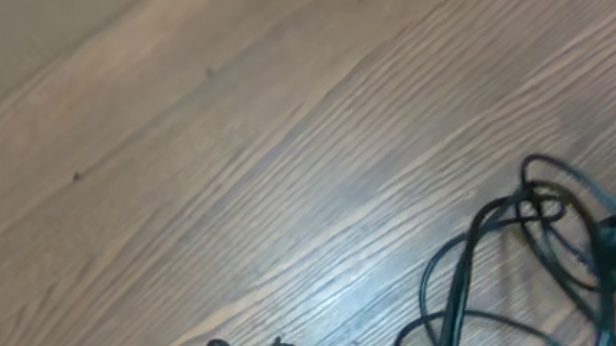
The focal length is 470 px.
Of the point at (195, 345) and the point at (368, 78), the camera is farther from the point at (368, 78).
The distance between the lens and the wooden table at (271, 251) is 42 centimetres.
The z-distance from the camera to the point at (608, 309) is 37 centimetres.
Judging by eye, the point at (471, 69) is 47 centimetres from the camera.
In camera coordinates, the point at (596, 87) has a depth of 45 centimetres.
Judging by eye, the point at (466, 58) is 48 centimetres from the camera.
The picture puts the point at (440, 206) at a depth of 42 centimetres.
